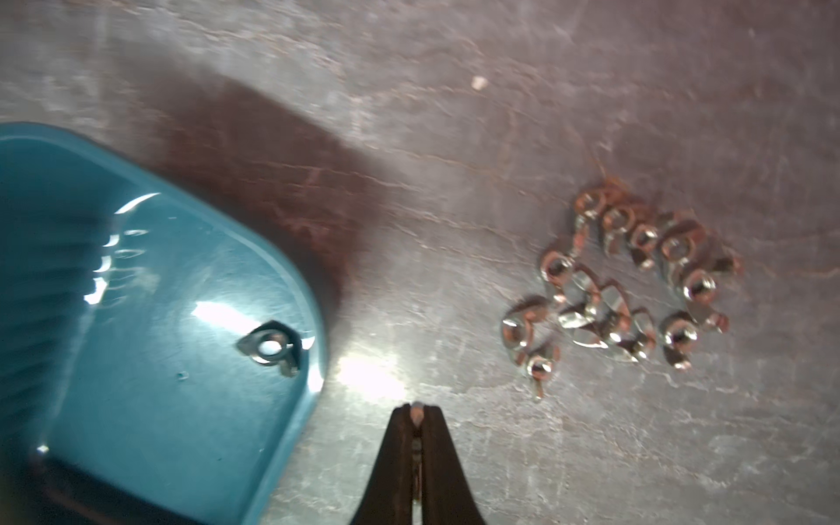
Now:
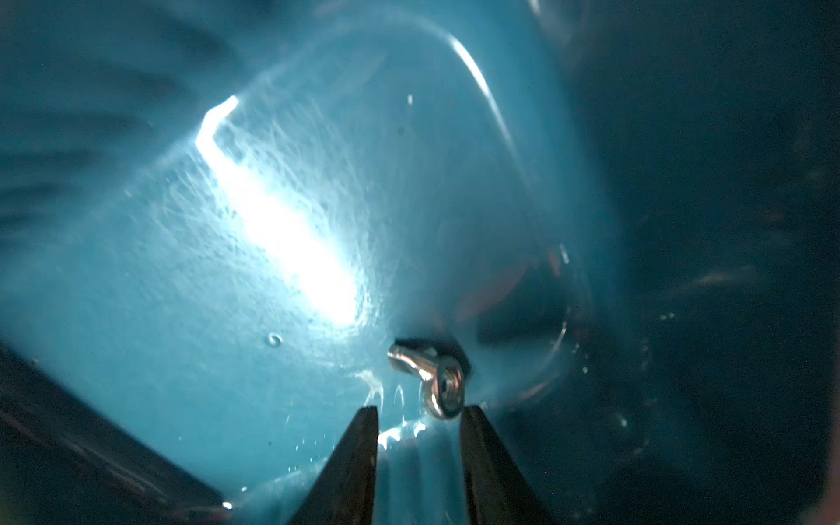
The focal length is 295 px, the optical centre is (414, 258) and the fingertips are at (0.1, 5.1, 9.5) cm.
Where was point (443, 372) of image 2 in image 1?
[258, 344]
